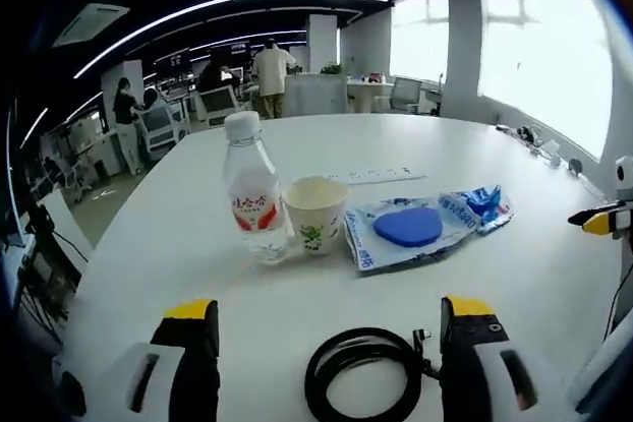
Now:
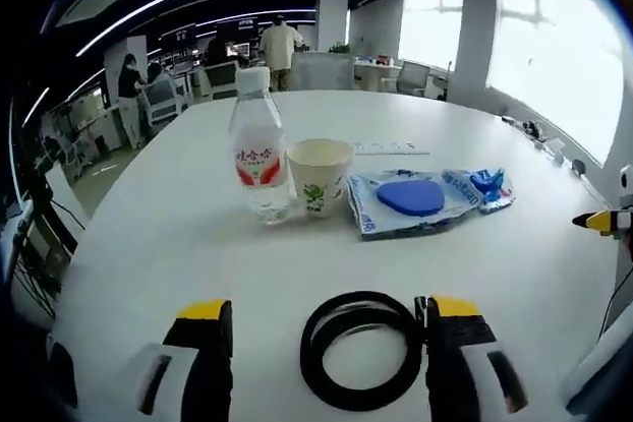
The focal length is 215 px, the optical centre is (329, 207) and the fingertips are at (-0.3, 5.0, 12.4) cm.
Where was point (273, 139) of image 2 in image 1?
[267, 186]
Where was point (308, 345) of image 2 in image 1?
[312, 378]
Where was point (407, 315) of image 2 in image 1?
[406, 347]
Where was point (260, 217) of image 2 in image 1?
[259, 257]
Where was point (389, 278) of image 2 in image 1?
[388, 311]
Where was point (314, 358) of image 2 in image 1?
[319, 392]
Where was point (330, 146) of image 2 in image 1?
[324, 186]
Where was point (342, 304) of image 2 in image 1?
[344, 340]
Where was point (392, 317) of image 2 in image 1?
[392, 351]
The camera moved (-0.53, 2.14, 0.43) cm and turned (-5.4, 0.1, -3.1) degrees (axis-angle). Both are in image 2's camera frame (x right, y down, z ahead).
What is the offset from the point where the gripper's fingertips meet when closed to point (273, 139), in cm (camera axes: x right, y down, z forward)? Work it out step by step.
Same point in image 1: (267, 186)
Lens distortion: too large to triangulate
Depth ~ 18.5 cm
Right of the camera ~ -5.1 cm
Down from the camera ~ -6.2 cm
Offset = (right, down, depth) - fingertips = (-5.1, -6.2, 18.5) - (-0.3, 5.0, 12.4) = (-4.8, -11.2, 6.1) cm
Would the fingertips close on that exact spot? no
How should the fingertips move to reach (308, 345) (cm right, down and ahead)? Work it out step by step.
Same point in image 1: (312, 378)
Lens distortion: too large to triangulate
Depth ~ 14.8 cm
Right of the camera ~ -1.7 cm
Down from the camera ~ 11.3 cm
Offset = (right, down, depth) - fingertips = (-1.7, 11.3, 14.8) - (-0.3, 5.0, 12.4) = (-1.4, 6.3, 2.4) cm
Would the fingertips close on that exact spot? no
